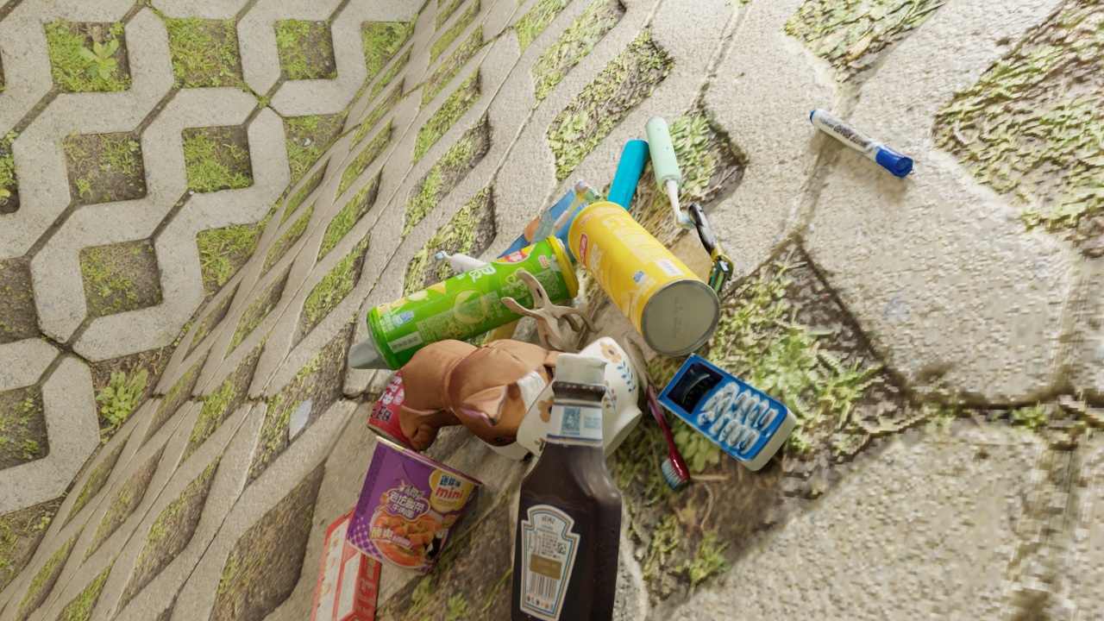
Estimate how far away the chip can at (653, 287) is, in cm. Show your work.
Edge pixels: (576, 215), (705, 343)
True size across the view ≈ 16.6 cm
Size in the image = sqrt((705 - 576)^2 + (343 - 215)^2) = 182 px
Focal length ≈ 790 px
Depth = focal length * true size / size in the image = 790 * 16.6 / 182 = 72.1 cm
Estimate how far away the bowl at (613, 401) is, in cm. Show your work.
Edge pixels: (628, 355), (531, 453)
True size across the view ≈ 11.1 cm
Size in the image = sqrt((628 - 531)^2 + (453 - 355)^2) = 138 px
Depth = focal length * true size / size in the image = 790 * 11.1 / 138 = 63.5 cm
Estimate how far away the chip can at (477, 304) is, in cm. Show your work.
Edge pixels: (348, 355), (572, 265)
True size across the view ≈ 25.5 cm
Size in the image = sqrt((572 - 348)^2 + (355 - 265)^2) = 241 px
Depth = focal length * true size / size in the image = 790 * 25.5 / 241 = 83.6 cm
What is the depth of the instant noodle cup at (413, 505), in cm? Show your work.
Edge pixels: (377, 438), (481, 484)
True size across the view ≈ 10.6 cm
Size in the image = sqrt((481 - 377)^2 + (484 - 438)^2) = 114 px
Depth = focal length * true size / size in the image = 790 * 10.6 / 114 = 73.5 cm
